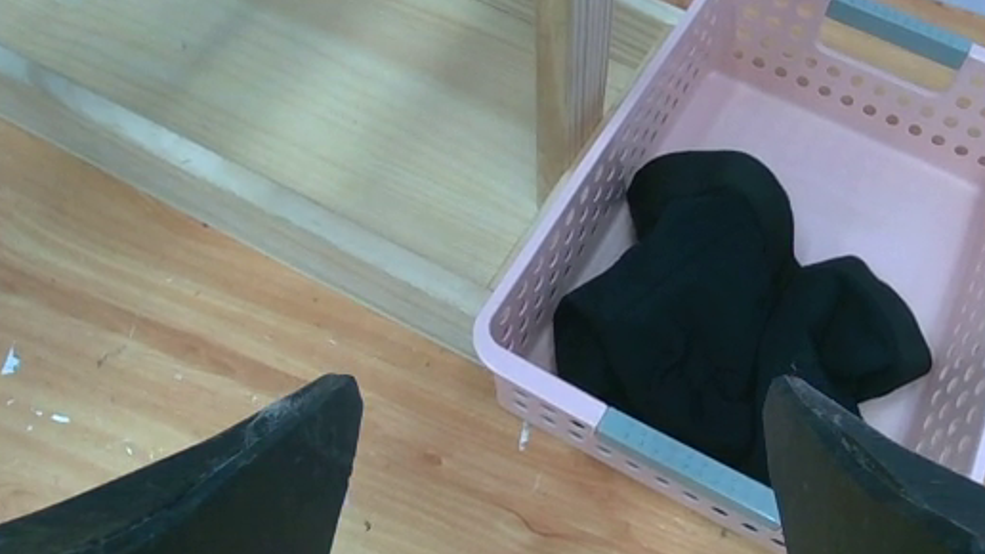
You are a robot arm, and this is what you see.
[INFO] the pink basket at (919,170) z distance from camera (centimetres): 50
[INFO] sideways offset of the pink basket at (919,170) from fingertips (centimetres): 21 right
